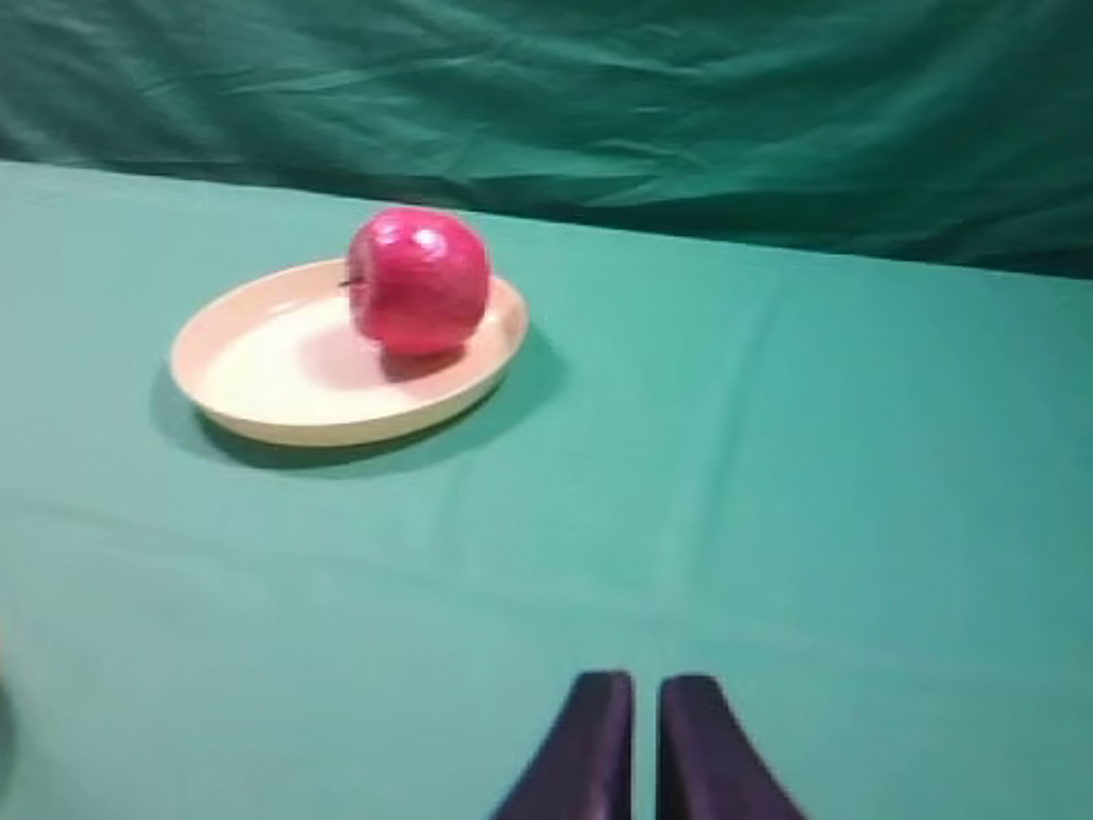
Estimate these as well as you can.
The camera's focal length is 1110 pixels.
> Measured side to side, is the apple at pixel (420, 282) larger than 0.037 m? Reply YES or NO.
YES.
> what depth is the plate at pixel (278, 377) at
0.600 m.
> From this vantage point, how far off is the apple at pixel (420, 282)?
0.558 m.
